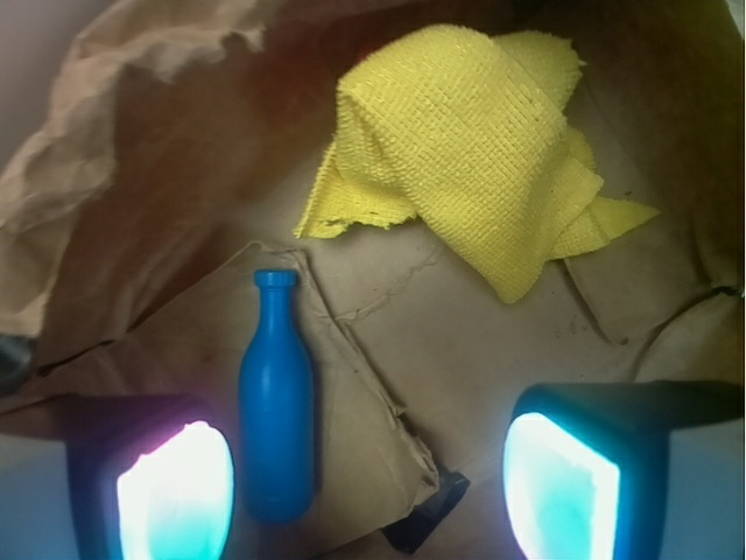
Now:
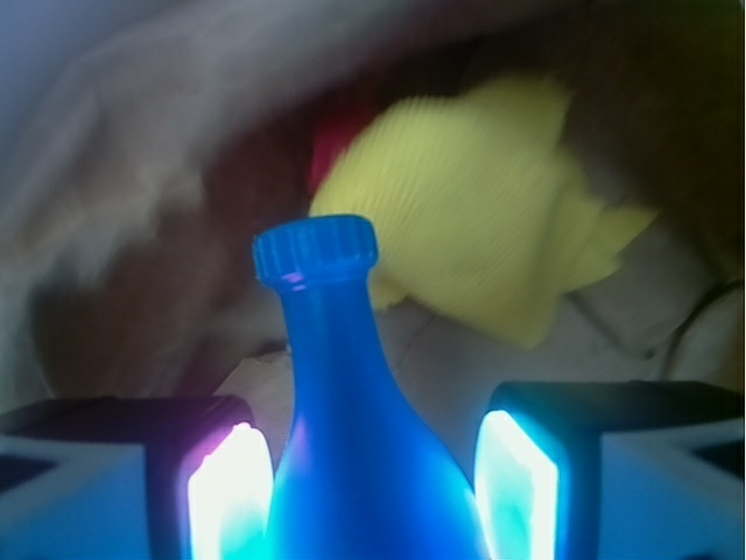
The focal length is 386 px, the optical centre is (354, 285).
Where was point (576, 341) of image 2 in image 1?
[557, 308]
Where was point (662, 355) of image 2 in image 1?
[639, 347]
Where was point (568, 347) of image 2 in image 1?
[548, 311]
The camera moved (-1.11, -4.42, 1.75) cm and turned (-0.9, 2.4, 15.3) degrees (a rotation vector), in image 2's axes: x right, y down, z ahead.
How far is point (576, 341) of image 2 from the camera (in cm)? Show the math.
Same point in image 1: (557, 308)
Lens distortion: small
Corrected for the turn = (557, 308) rotated by (0.9, -2.4, -15.3) degrees = (535, 250)
Disparity in y = 250 − 341 = -91 px
Pixels from centre = 250 − 285 = -35 px
Depth = (focal length × move down − pixels from centre × move ahead) ÷ disparity = (386 × (-4.42) − (-35) × 1.75) ÷ (-91) = (-1706.12 − (-61.25)) ÷ (-91) = -1644.87 ÷ (-91) = 18.1 cm
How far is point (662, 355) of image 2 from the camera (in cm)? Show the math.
Same point in image 1: (639, 347)
Lens distortion: too large to triangulate
Estimated depth ≈ 18.0 cm
